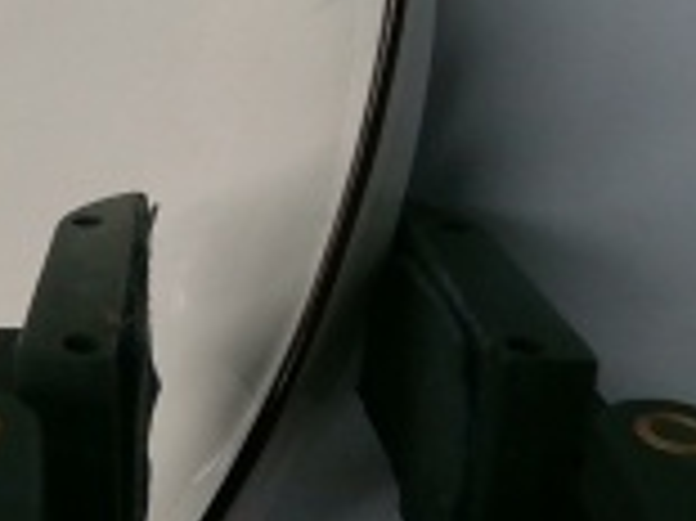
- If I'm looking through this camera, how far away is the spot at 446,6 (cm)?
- 12.0 cm.
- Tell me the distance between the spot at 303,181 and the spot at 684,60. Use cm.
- 4.1 cm.
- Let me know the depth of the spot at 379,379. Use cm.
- 9.3 cm.
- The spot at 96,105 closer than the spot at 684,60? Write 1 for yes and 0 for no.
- 0
